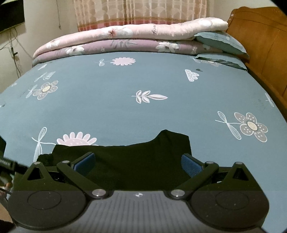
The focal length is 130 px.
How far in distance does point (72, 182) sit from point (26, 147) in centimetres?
42.0

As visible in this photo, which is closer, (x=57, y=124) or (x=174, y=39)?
(x=57, y=124)

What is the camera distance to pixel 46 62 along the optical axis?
0.969m

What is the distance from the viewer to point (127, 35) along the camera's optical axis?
2.740 feet

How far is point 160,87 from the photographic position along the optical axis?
510mm

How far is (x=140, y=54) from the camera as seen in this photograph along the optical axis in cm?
82.2

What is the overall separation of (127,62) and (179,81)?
1.094ft

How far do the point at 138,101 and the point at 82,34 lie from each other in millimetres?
946

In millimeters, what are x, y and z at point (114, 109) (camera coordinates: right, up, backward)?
(-83, 46, -429)

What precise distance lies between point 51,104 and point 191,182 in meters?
0.572

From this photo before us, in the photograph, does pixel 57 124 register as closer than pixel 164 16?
Yes

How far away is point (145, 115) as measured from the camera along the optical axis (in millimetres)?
403

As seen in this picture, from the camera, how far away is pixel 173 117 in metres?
0.390

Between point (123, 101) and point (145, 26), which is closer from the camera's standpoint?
point (123, 101)

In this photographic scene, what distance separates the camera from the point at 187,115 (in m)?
0.395

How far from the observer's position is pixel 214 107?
421 mm

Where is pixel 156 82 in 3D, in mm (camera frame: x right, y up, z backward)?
(71, 169, -537)
